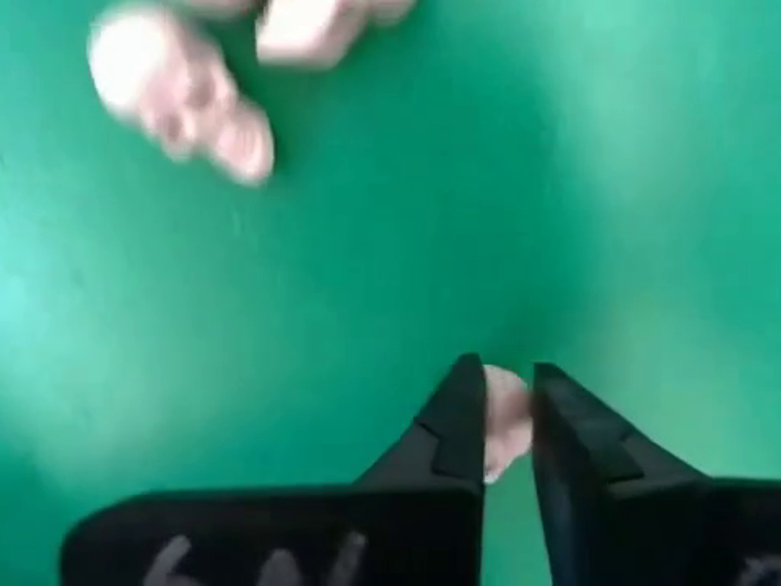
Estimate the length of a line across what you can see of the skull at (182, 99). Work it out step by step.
True size ≈ 2.0 cm
Opposite edges: (152, 137), (220, 52)
Apparent size = √((220 − 152)² + (137 − 52)²) = 109 px
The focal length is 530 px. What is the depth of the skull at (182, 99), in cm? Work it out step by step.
Distance from the camera = focal length × true size / apparent size = 530 × 2.0 / 109 = 9.7 cm
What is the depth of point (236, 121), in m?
0.10
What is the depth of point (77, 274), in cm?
11.7
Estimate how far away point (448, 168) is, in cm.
10.8
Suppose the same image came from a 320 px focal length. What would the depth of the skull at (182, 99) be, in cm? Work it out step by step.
Distance from the camera = focal length × true size / apparent size = 320 × 2.0 / 109 = 5.9 cm
